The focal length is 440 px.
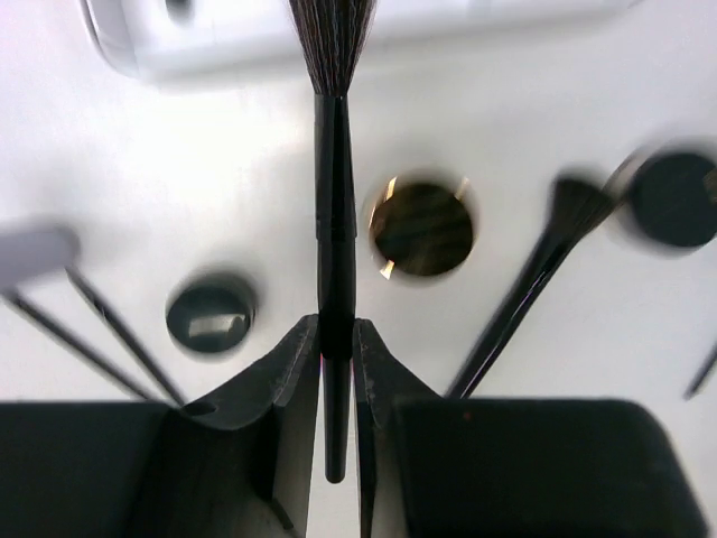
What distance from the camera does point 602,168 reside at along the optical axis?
27.4 cm

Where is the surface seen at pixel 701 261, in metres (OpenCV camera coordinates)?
(0.238, -0.010, 0.297)

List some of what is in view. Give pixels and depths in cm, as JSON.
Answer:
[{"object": "counter", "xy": [147, 181], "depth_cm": 24.9}, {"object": "gold-tan jar", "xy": [422, 228], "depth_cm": 22.7}, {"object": "white tray", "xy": [169, 50], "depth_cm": 23.2}, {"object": "small dark compact", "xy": [211, 315], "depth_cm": 23.9}, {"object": "black brush", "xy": [334, 224], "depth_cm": 12.3}]

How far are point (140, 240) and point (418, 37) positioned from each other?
198 mm

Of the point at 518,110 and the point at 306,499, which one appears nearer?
the point at 306,499

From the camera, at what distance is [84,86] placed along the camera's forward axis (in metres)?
0.23

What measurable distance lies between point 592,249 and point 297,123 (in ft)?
0.67

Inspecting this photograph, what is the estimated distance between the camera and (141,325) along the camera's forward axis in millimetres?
269

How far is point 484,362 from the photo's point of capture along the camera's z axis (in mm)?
293

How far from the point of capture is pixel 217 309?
23.9cm

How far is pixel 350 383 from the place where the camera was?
0.466ft

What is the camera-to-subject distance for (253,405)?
0.245 ft

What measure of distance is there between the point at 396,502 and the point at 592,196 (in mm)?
282

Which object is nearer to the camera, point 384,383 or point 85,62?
point 384,383

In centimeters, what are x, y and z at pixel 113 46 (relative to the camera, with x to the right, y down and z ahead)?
(-12.8, -12.2, 23.0)

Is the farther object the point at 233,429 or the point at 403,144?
the point at 403,144

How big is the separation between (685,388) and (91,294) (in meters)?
0.41

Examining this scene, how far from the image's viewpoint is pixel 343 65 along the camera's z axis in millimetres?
106
